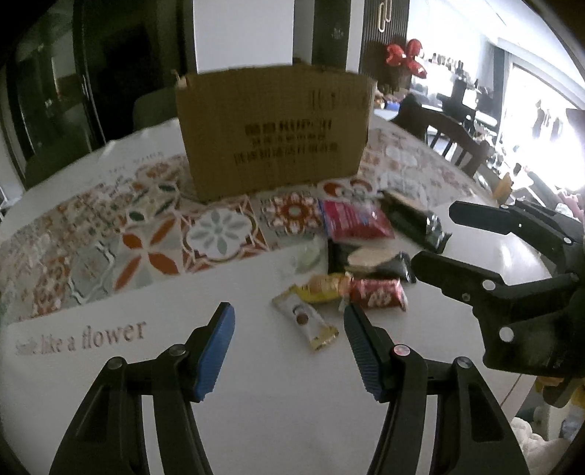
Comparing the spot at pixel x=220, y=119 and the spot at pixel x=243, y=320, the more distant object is the spot at pixel x=220, y=119.
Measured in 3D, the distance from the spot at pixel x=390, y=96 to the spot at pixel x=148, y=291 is 2782 millimeters.
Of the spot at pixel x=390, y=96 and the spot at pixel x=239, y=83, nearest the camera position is the spot at pixel x=239, y=83.
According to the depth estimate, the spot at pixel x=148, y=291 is 185 millimeters from the camera.
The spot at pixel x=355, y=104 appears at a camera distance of 232 millimeters.
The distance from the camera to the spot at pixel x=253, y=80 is 180 millimeters.
